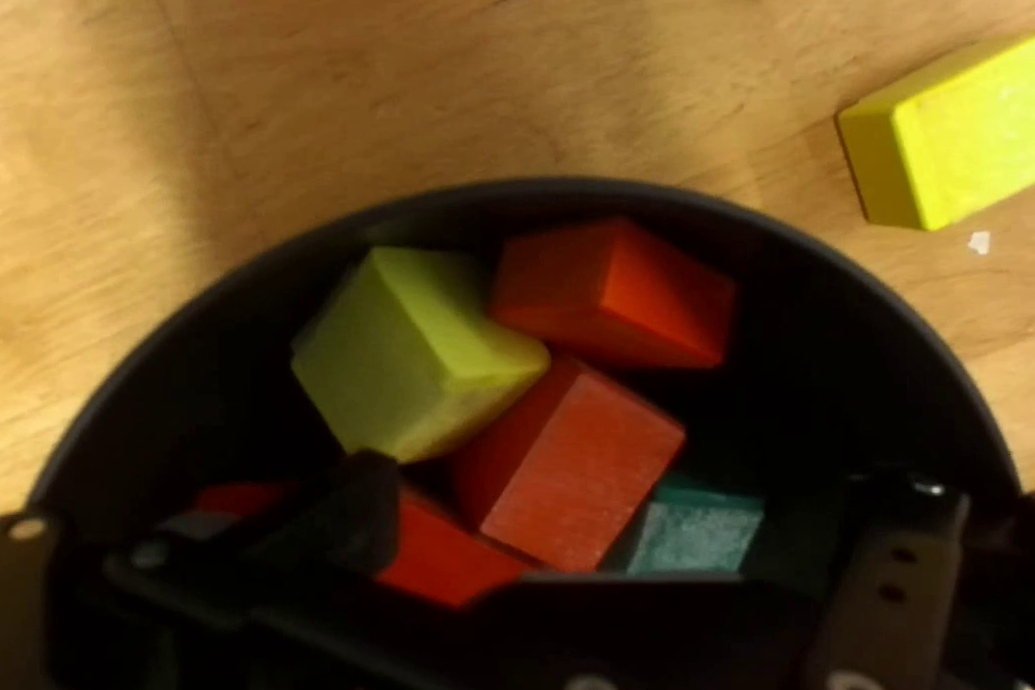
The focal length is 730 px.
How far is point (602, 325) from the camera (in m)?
0.126
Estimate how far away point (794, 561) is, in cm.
14.4
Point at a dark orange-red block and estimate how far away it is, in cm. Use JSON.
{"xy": [599, 290], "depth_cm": 11.9}
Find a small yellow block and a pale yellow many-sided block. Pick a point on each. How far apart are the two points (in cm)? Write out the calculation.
Small yellow block: at (946, 135), depth ≈ 14.8 cm
Pale yellow many-sided block: at (413, 370), depth ≈ 13.0 cm
Difference in the image plane ≈ 11.7 cm
Depth difference = 14.8 − 13.0 = 1.8 cm
Total distance = √(difference in the image plane² + depth difference²) = √(11.7² + 1.8²) = 11.8 cm
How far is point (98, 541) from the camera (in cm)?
9.9
